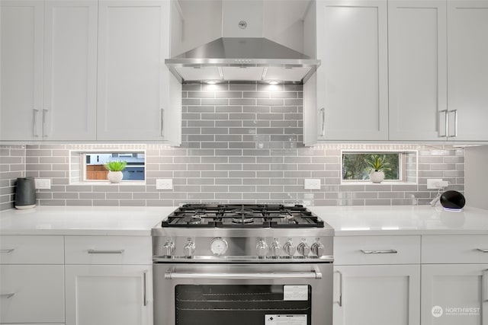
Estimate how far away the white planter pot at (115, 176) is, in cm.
245.9
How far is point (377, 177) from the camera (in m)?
2.508
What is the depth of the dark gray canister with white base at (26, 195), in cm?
228.7
